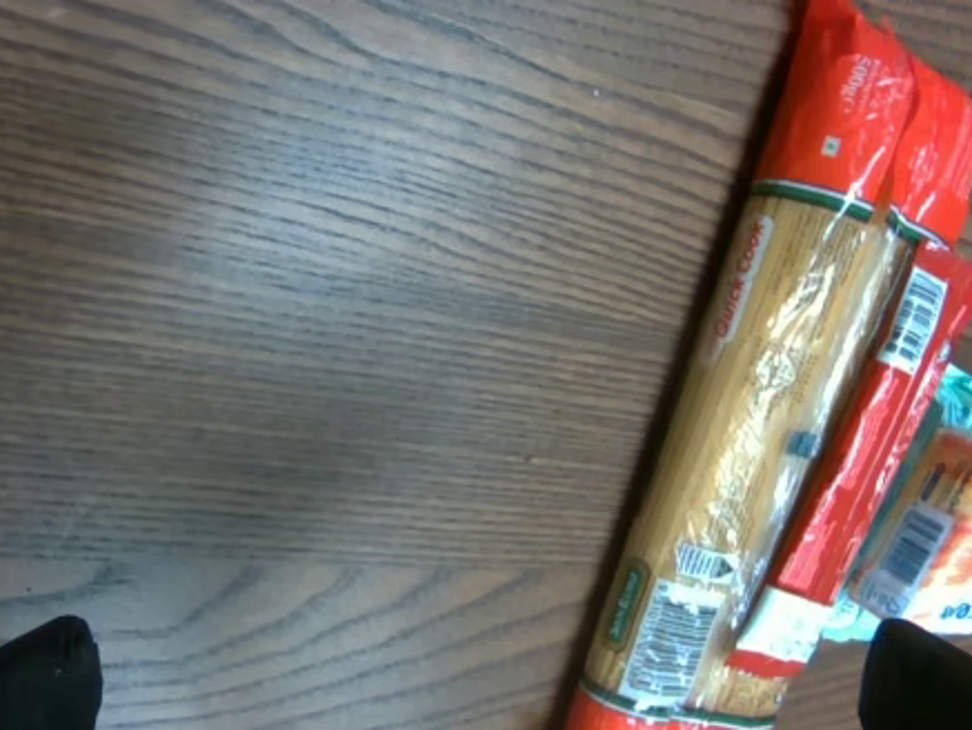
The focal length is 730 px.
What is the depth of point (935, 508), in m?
0.249
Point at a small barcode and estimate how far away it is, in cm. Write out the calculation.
Location: (919, 310)
Edges: (898, 366), (932, 277)
Size in pixels = sqrt((932 - 898)**2 + (366 - 277)**2) = 95 px
Real size ~ 3.2 cm
Depth = focal length * real size / size in pixels = 730 * 3.2 / 95 = 24.6 cm
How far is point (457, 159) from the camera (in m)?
0.210
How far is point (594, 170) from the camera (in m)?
0.227
